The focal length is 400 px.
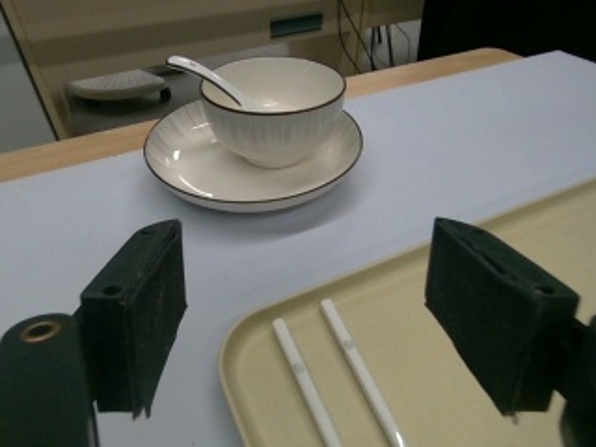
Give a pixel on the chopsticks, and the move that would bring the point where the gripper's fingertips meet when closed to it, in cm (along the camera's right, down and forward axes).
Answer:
(356, 360), offset (2.9, 6.4, 9.8)

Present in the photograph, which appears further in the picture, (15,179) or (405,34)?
(405,34)

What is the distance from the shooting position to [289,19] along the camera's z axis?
139.8 cm

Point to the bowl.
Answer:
(274, 107)

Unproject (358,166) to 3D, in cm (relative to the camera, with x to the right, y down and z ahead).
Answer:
(5.2, -5.0, 36.0)

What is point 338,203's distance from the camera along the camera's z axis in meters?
0.320

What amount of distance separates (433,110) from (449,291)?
0.385 metres

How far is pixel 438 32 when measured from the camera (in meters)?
1.324

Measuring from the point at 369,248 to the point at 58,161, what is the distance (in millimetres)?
328

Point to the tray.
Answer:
[466, 392]

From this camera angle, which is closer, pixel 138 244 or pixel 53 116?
pixel 138 244

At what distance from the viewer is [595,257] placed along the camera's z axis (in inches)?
11.06

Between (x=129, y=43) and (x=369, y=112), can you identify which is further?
(x=129, y=43)

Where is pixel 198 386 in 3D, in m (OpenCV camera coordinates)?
(-0.052, 0.084, 0.205)

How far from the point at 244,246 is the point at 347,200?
0.306ft

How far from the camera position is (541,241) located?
291mm

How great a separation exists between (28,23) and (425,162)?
119.1cm

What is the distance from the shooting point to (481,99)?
1.526ft

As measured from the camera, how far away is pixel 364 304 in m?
0.245

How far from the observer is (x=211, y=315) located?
0.779 feet
